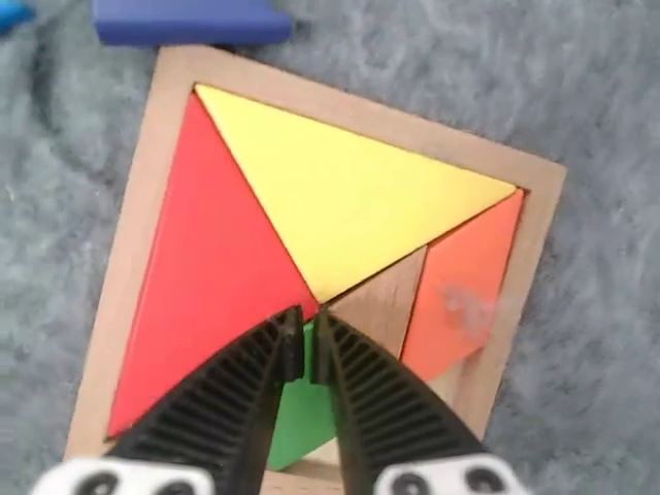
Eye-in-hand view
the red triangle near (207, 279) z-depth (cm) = 13.8
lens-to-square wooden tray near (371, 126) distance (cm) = 14.3
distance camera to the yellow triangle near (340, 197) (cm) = 14.3
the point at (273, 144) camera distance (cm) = 13.8
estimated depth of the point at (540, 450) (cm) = 16.6
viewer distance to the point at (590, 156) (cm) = 15.8
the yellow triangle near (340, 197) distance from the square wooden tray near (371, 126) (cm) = 2.4
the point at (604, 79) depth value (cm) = 15.6
